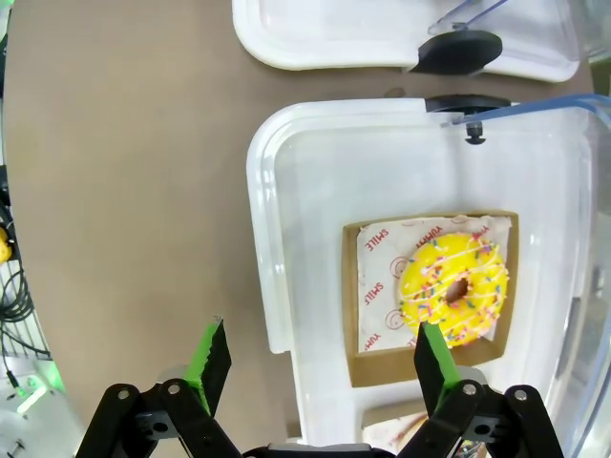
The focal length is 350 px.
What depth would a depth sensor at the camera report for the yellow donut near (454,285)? 24.6 centimetres
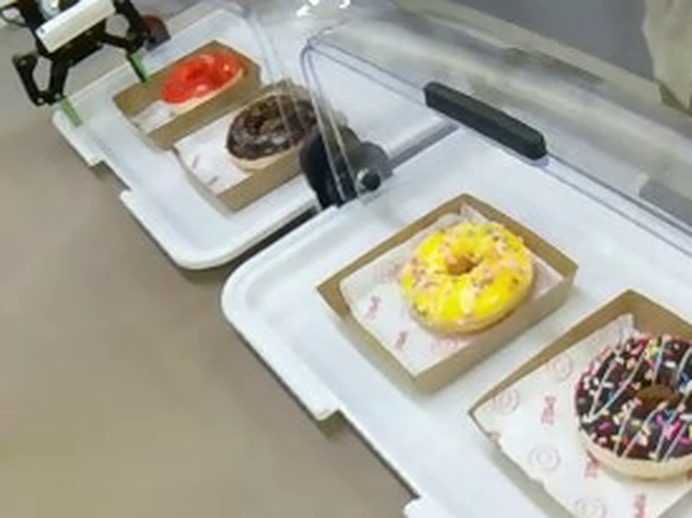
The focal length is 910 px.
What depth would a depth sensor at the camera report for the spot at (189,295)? 76.0 centimetres
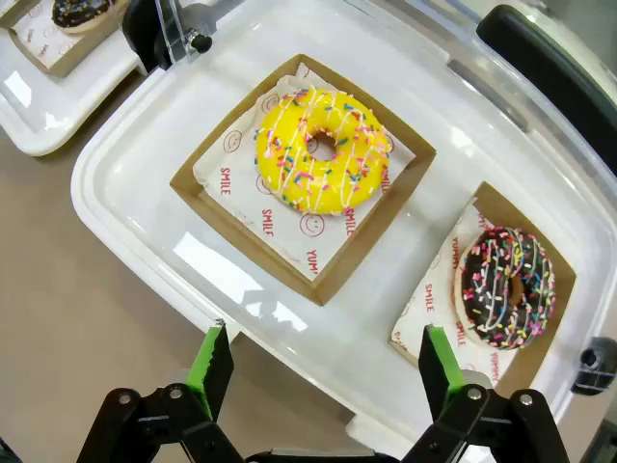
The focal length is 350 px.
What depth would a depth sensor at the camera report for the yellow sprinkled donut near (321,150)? 23.8 centimetres
